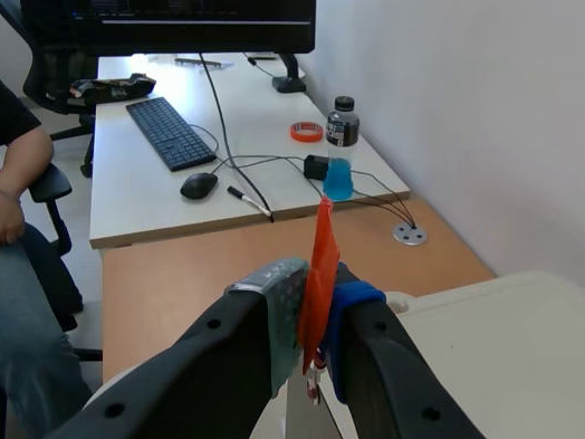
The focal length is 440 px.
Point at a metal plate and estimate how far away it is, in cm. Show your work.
Position in the image: (406, 235)
Edges: (393, 231), (426, 239)
Size in the image = sqrt((426 - 393)^2 + (239 - 231)^2) = 34 px
Physical size ≈ 7.5 cm
Depth = focal length * physical size / size in the image = 440 * 7.5 / 34 = 97.1 cm
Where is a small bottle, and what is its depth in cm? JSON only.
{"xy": [344, 123], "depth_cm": 89.0}
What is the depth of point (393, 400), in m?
0.069
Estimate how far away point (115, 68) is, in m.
1.506
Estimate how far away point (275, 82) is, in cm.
149.8
